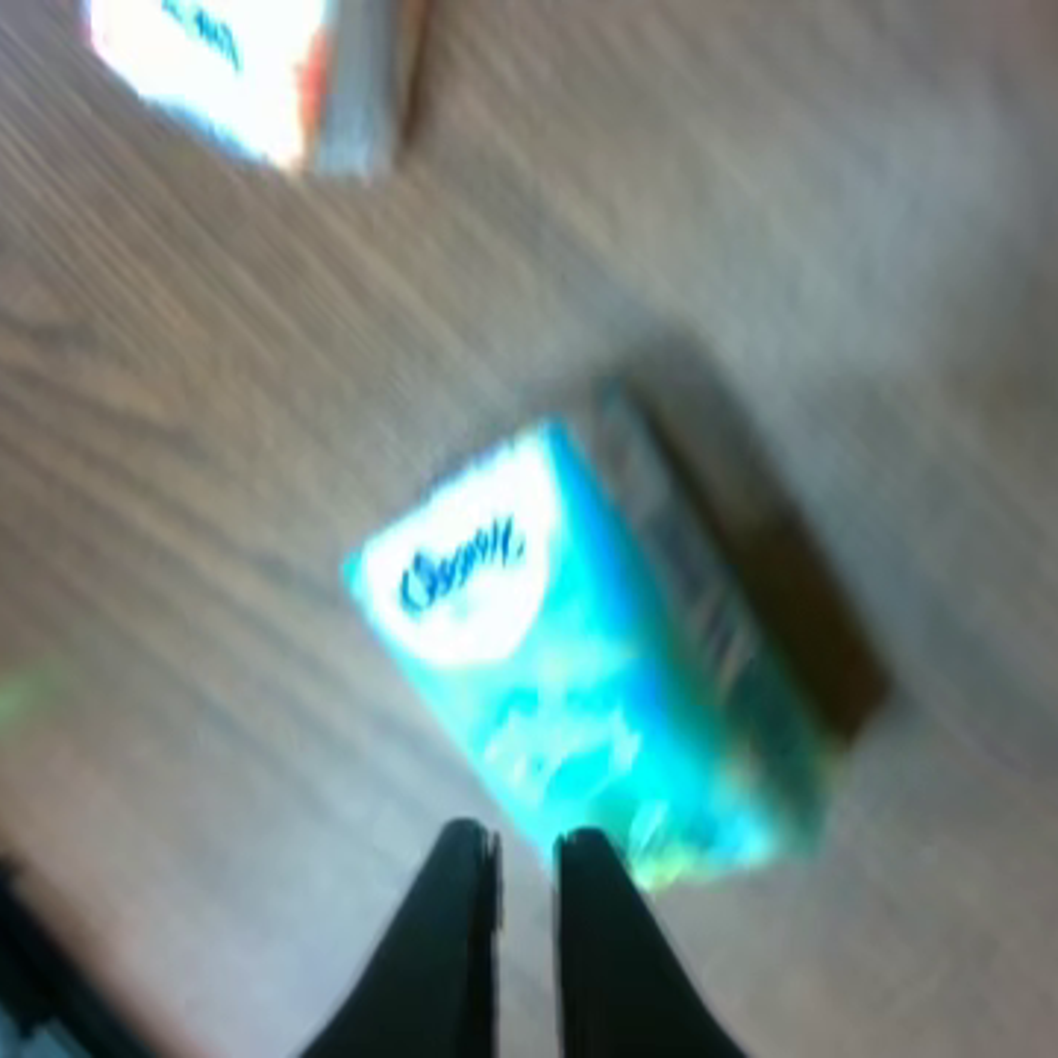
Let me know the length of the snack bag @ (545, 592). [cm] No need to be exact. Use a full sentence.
The estimate for the length of the snack bag @ (545, 592) is 7 cm.
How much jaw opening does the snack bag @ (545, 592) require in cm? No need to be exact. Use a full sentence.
The real width of the snack bag @ (545, 592) is roughly 5 cm.
